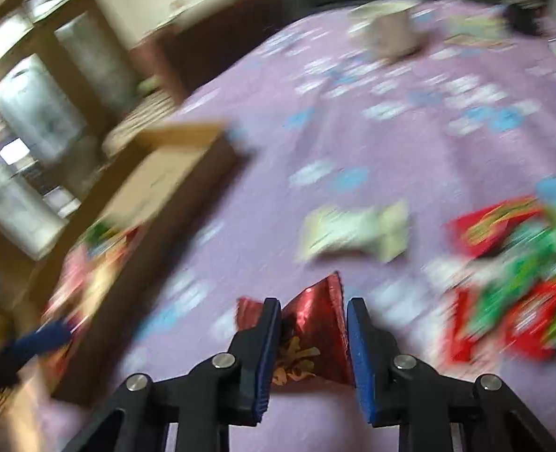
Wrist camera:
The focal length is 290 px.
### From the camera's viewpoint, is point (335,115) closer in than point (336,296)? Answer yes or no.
No

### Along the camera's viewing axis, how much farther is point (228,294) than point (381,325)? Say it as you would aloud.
Five centimetres

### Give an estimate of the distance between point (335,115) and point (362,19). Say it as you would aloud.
Thirteen centimetres

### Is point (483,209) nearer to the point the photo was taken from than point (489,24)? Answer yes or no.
Yes

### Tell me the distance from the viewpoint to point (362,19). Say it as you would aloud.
Twenty-five centimetres

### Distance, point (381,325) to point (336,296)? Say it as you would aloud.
Four centimetres

